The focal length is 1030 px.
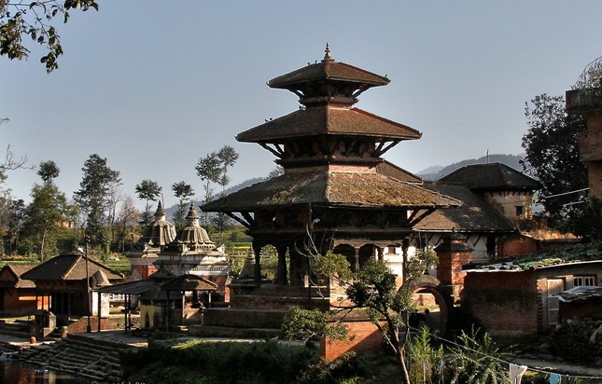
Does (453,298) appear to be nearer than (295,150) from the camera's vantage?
Yes

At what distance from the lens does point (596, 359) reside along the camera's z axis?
26855 millimetres

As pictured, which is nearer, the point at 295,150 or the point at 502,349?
the point at 502,349

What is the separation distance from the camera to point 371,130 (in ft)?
136

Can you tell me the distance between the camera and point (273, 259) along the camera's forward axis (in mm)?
72573

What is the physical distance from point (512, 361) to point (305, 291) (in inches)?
454

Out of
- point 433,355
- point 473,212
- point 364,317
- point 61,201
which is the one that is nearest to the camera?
point 433,355

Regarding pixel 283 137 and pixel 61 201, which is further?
pixel 61 201

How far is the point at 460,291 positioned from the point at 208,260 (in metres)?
22.7

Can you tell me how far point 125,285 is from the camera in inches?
1939

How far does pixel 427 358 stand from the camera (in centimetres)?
2514

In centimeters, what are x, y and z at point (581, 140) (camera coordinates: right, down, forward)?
(1142, -211, 4169)

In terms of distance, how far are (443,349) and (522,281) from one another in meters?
3.83

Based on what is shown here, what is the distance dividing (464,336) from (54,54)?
14.3m

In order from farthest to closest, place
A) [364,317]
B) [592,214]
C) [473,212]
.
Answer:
1. [473,212]
2. [592,214]
3. [364,317]

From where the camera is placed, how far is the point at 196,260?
5291 cm

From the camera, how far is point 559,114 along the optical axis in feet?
205

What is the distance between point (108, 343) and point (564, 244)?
19.5 meters

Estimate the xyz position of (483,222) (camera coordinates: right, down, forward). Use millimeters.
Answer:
(8629, 1425, 48534)

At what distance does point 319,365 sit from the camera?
29779mm

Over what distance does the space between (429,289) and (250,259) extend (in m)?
32.6

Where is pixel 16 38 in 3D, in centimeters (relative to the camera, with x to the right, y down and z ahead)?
(-412, -222, 1480)

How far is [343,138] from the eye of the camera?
135 ft
